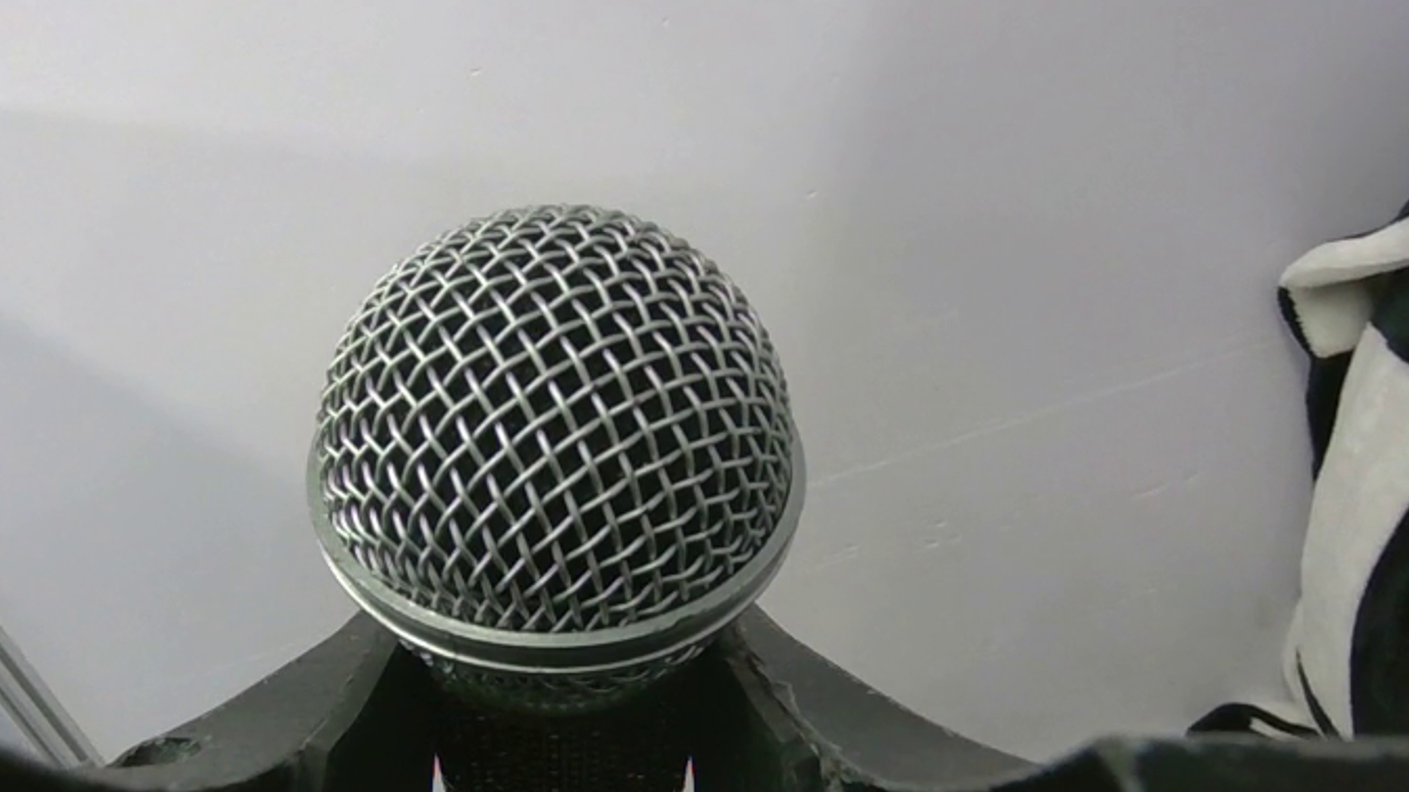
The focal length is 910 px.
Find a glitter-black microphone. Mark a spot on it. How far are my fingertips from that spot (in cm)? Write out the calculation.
Where the fingertips would meet: at (565, 579), depth: about 15.0 cm
Glitter-black microphone: at (557, 479), depth: about 7.7 cm
Ahead = object depth - fingertip depth = 7.7 - 15.0 = -7.3 cm
Right of the fingertips: about 0.0 cm
Down from the fingertips: about -1.7 cm
Total distance = sqrt(ahead^2 + right^2 + down^2) = sqrt((-7.3)^2 + 0.0^2 + (-1.7)^2) = 7.5 cm
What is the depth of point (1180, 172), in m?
0.419
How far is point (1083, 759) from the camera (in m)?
0.035
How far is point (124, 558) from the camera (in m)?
0.762
